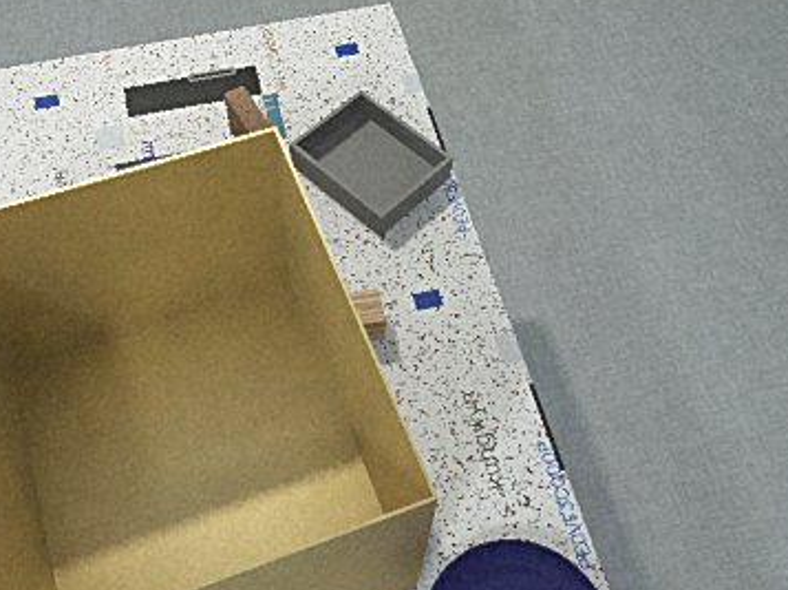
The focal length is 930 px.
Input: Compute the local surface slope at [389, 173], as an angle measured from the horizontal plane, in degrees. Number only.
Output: 0
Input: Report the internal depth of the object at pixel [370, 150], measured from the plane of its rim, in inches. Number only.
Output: 1.1
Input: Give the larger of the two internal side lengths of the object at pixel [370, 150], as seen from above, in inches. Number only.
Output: 4.8
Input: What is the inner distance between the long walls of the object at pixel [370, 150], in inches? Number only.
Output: 3.8
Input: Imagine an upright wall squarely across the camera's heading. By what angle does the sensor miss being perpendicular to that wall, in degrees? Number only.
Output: 31
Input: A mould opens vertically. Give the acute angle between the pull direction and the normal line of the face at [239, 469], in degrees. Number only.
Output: 0
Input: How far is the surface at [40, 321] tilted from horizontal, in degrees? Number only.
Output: 90
